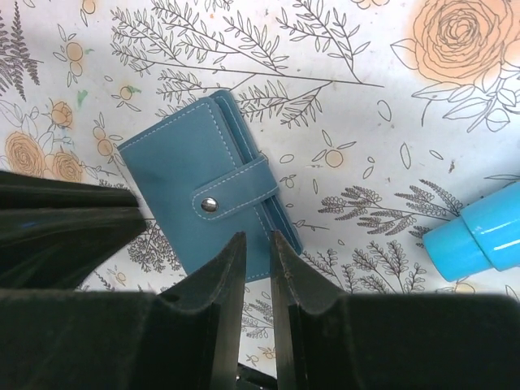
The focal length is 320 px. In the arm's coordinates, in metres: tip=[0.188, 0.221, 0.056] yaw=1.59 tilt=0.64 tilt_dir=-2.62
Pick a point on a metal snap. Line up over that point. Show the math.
Metal snap: pixel (210, 205)
Going straight down, the gripper lands at: (276, 217)
Error right in the image ≈ -0.035 m
Error up in the image ≈ 0.007 m
Image right, in the arm's axes = (cos(yaw), sin(yaw)) = (cos(1.59), sin(1.59)) = (-0.019, 1.000)
Image up, in the arm's axes = (-sin(yaw), cos(yaw)) = (-1.000, -0.019)
Move = error right · image right + error up · image up = -0.035 · (-0.019, 1.000) + 0.007 · (-1.000, -0.019) = (-0.006, -0.035) m
Goal = tip + move = (0.188, 0.221) + (-0.006, -0.035) = (0.182, 0.186) m
Distance to move = √((-0.006)² + (-0.035)²) = 0.036 m
Lined up to begin with (within 0.02 m)? 0.036 ≥ 0.02, so no
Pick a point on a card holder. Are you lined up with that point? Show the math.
Card holder: pixel (205, 180)
Going straight down, the gripper lands at: (276, 217)
Error right in the image ≈ -0.039 m
Error up in the image ≈ 0.019 m
Image right, in the arm's axes = (cos(yaw), sin(yaw)) = (cos(1.59), sin(1.59)) = (-0.019, 1.000)
Image up, in the arm's axes = (-sin(yaw), cos(yaw)) = (-1.000, -0.019)
Move = error right · image right + error up · image up = -0.039 · (-0.019, 1.000) + 0.019 · (-1.000, -0.019) = (-0.018, -0.039) m
Goal = tip + move = (0.188, 0.221) + (-0.018, -0.039) = (0.170, 0.182) m
Distance to move = √((-0.018)² + (-0.039)²) = 0.043 m
Lined up (within 0.02 m)? 0.043 ≥ 0.02, so no
